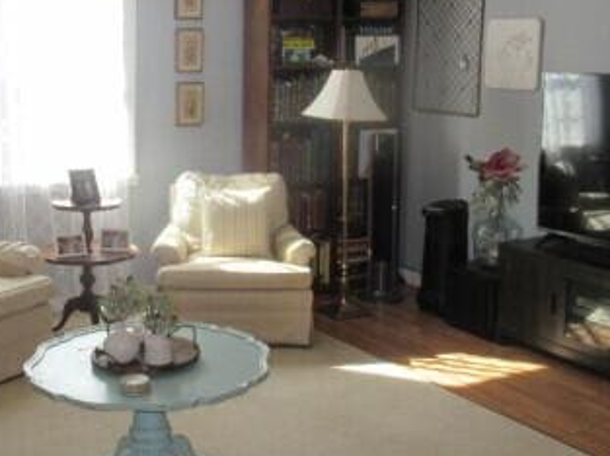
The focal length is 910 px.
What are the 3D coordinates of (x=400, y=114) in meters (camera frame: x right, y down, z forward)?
(0.64, -0.78, 6.23)

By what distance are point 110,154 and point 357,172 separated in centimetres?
160

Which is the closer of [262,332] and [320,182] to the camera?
[262,332]

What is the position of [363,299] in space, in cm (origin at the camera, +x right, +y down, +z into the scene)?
(36, 44, 585)

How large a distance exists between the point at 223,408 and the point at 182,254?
1.12 m

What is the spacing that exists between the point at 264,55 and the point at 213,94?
1.41 ft

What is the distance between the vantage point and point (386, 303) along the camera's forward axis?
19.1 feet

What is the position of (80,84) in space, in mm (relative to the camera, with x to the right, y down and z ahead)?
(-1320, -843, 5221)

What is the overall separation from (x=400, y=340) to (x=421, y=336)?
0.15 meters

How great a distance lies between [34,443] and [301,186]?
9.01ft

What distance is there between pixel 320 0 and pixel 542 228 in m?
1.95

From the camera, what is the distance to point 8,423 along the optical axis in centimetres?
383

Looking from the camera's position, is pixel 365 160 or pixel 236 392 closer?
pixel 236 392

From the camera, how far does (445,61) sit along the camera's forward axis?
5874mm

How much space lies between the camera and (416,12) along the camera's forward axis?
6038mm

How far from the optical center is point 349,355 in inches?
190

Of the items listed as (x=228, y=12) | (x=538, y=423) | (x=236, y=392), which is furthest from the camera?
(x=228, y=12)

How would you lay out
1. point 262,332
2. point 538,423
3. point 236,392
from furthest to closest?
point 262,332, point 538,423, point 236,392

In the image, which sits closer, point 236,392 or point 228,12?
point 236,392

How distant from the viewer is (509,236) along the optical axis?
17.6 feet

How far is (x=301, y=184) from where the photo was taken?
592cm

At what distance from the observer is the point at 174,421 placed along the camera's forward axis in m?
3.89

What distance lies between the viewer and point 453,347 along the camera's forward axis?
5.01 metres
